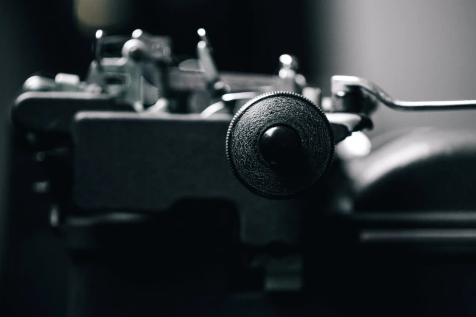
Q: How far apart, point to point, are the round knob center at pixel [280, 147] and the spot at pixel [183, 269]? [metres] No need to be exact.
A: Best guess: 0.12 m.
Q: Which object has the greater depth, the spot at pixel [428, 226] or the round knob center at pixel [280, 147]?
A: Probably the spot at pixel [428, 226].
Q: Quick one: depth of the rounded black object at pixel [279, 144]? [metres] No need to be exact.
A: Depth: 0.24 m.
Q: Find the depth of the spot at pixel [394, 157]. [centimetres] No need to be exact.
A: Estimated at 32 cm.
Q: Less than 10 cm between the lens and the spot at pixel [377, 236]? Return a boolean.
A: false
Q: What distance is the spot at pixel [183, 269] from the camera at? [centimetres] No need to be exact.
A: The depth is 33 cm.
